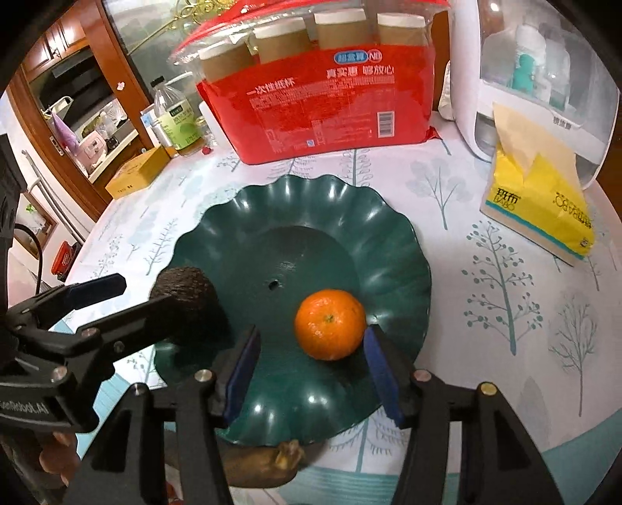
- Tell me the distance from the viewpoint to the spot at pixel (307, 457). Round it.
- Roughly 0.12 m.
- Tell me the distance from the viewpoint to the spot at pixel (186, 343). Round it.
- Roughly 0.16 m.
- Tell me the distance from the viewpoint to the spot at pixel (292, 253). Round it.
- Roughly 0.21 m.
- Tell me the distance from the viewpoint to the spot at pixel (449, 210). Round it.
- Roughly 0.20 m.
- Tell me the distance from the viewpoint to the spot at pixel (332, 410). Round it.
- Roughly 0.13 m.
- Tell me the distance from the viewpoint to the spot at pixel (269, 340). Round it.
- Roughly 0.17 m.
